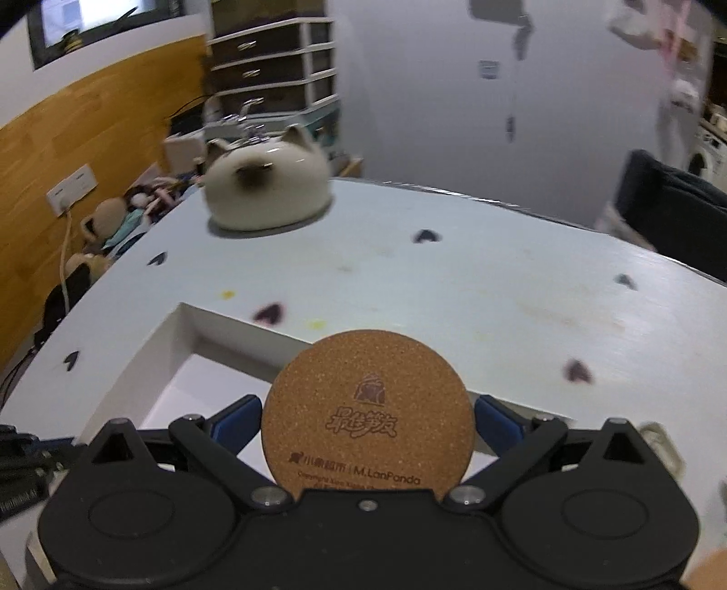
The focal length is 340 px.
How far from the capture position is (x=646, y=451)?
0.059 metres

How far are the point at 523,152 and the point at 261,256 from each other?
861 millimetres

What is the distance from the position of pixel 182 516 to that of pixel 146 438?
41 millimetres

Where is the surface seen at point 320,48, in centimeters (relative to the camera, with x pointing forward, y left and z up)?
(72.9, 14.5, 75.5)

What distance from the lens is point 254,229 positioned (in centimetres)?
40.4

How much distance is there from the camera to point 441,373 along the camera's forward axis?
12.4 centimetres

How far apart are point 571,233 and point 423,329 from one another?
267 millimetres

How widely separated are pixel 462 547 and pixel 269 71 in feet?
3.374

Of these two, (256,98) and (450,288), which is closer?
(450,288)

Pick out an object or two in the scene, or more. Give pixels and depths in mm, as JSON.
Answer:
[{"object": "shallow white box", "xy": [182, 359], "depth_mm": 273}, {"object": "round cork coaster", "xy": [368, 422], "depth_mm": 114}]

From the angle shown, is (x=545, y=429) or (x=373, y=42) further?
(x=373, y=42)

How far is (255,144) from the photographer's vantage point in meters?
0.357

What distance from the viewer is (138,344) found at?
0.294 metres

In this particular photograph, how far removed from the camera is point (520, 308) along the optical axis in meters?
0.305

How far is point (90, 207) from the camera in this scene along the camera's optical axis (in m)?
0.722

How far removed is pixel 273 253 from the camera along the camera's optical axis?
37.8 centimetres

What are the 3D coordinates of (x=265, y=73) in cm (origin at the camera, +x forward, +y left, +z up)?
(73.1, 29.6, 67.3)

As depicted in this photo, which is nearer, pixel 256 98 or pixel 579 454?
pixel 579 454
